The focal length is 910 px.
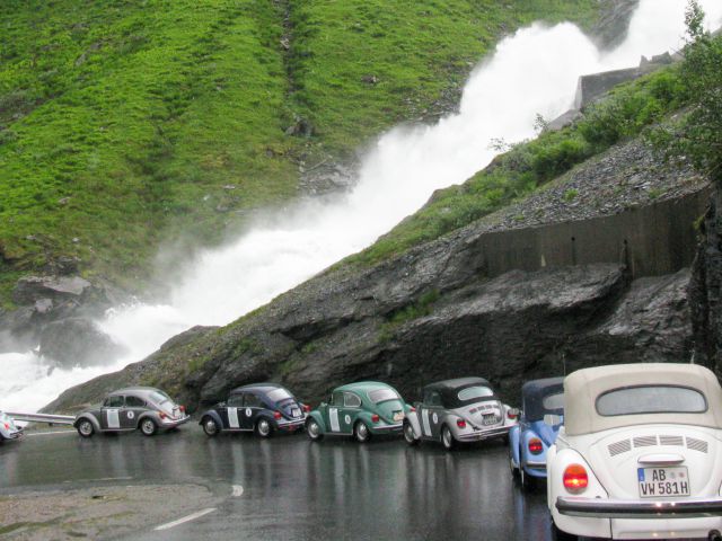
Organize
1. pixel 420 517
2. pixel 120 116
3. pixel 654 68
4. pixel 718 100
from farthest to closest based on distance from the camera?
1. pixel 120 116
2. pixel 654 68
3. pixel 718 100
4. pixel 420 517

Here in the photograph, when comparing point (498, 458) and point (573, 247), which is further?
point (573, 247)

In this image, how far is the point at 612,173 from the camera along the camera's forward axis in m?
25.3

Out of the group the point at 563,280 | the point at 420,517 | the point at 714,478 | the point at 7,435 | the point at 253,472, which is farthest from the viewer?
the point at 7,435

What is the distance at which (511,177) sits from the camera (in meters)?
34.0

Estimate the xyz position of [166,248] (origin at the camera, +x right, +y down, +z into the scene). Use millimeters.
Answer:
(-13297, -1503, 62031)

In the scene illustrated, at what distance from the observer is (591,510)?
813 centimetres

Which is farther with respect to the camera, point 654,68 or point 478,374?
point 654,68

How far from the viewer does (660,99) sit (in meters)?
31.3

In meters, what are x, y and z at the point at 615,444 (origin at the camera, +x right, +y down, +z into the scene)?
(2.38, 1.63, 8.50)

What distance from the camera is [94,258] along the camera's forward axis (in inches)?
2283

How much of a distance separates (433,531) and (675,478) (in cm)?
325

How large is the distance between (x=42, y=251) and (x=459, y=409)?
150 feet

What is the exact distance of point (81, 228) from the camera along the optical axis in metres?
61.7

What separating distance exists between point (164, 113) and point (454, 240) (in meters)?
57.3

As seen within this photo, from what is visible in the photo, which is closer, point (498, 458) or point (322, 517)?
point (322, 517)

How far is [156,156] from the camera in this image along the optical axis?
73125 millimetres

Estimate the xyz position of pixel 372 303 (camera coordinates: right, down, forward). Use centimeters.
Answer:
(35, 98, 2678)

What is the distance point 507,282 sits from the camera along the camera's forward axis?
76.7 ft

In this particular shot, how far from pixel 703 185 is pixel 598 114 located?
537 inches

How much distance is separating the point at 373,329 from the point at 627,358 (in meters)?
8.79

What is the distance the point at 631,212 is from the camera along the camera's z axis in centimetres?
2050

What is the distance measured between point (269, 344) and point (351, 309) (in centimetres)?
301
